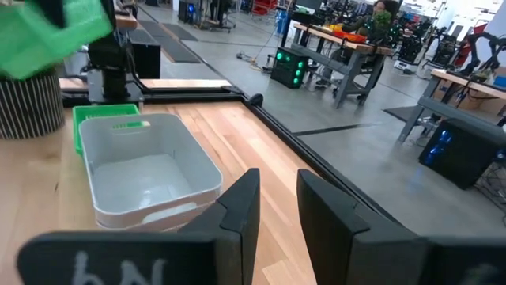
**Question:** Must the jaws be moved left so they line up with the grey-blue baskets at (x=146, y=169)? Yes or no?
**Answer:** Yes.

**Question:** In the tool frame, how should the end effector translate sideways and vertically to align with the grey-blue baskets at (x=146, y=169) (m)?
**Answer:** Go 0.207 metres to the left and 0.158 metres down.

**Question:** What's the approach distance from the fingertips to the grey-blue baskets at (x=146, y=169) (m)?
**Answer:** 0.324 metres or so.

